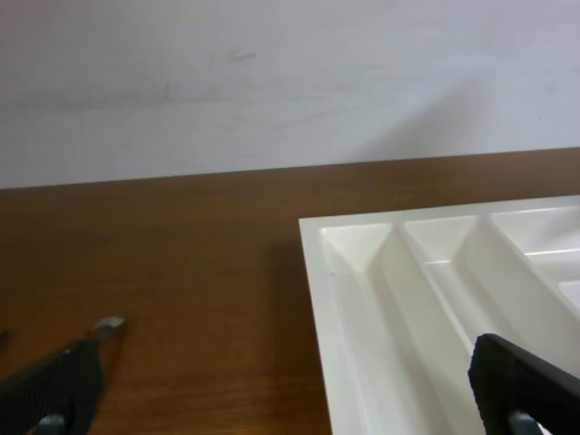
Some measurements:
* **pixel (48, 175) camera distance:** 60 cm
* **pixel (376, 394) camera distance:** 27 cm
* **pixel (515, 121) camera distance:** 60 cm
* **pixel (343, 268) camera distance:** 39 cm
